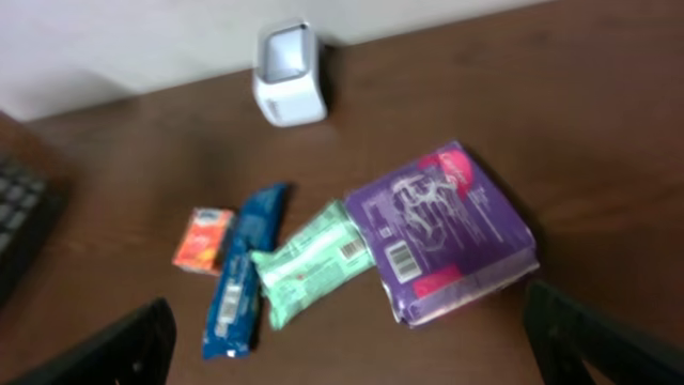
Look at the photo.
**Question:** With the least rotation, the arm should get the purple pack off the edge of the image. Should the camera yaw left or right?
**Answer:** left

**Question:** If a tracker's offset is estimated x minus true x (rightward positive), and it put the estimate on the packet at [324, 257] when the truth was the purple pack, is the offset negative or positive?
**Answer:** negative

